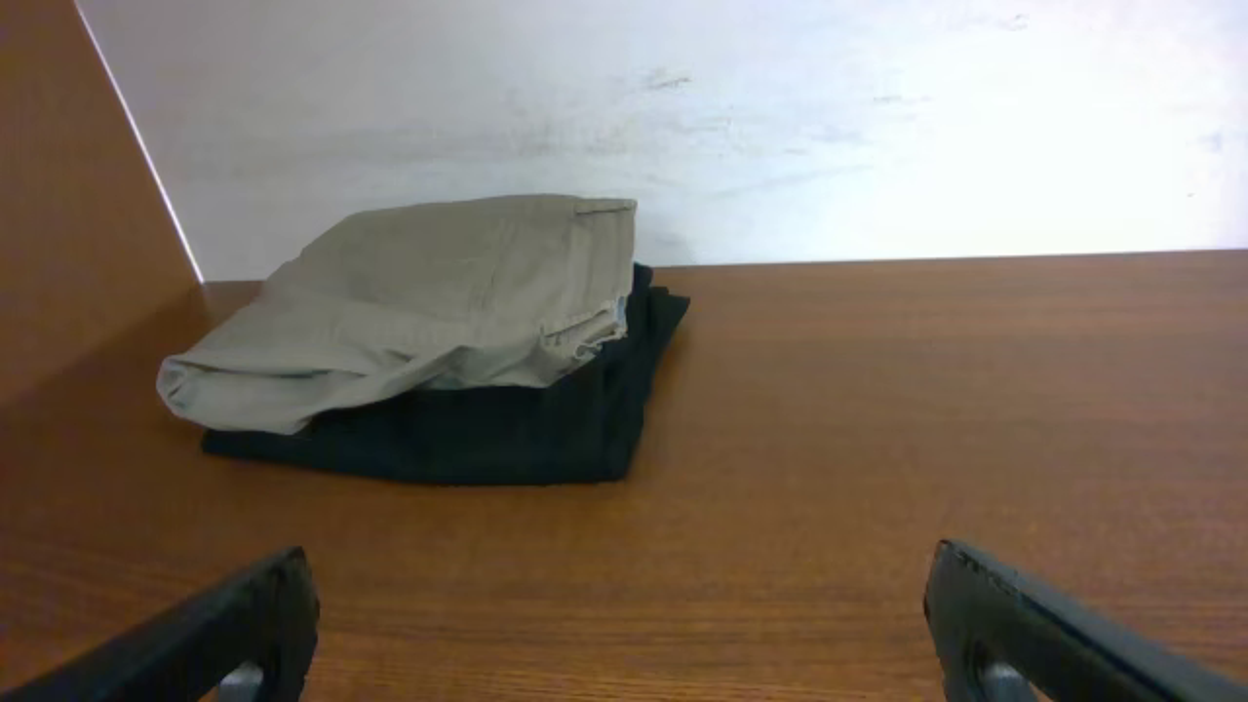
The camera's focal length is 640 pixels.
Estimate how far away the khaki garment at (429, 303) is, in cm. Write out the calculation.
True size ≈ 29.1 cm
Opposite edges: (193, 347), (631, 266)
Size in the image = √((631 − 193)² + (347 − 266)²) = 445 px
Distance from the camera = focal length × true size / size in the image = 640 × 29.1 / 445 = 41.9 cm
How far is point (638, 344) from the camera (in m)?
0.434
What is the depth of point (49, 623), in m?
0.307
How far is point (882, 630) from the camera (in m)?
0.270
